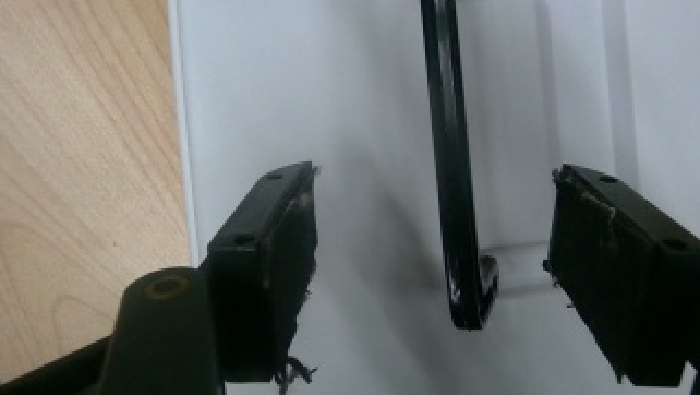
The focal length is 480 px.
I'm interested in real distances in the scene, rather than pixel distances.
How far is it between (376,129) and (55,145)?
106mm

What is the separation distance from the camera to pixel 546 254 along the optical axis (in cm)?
14.9

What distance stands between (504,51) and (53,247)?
16.0cm

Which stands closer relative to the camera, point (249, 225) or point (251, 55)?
point (249, 225)

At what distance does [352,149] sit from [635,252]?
86mm

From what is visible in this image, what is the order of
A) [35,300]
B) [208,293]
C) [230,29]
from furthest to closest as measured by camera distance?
[35,300] → [230,29] → [208,293]

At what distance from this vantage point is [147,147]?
0.165 m

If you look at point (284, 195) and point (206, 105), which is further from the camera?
point (206, 105)

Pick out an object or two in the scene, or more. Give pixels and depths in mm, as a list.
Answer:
- lid (299,81): 141 mm

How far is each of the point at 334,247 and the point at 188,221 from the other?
2.19 inches

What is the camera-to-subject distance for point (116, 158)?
0.164 m

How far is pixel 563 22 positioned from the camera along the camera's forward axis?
0.485 feet

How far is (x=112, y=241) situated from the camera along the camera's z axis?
0.165 meters

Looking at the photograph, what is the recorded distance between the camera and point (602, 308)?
8.4 cm

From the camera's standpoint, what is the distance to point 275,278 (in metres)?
0.078

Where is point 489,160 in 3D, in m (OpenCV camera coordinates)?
(0.044, -0.012, 0.146)

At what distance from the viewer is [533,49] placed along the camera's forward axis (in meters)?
0.147

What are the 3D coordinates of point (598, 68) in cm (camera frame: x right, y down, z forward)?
(8.3, -4.3, 15.0)
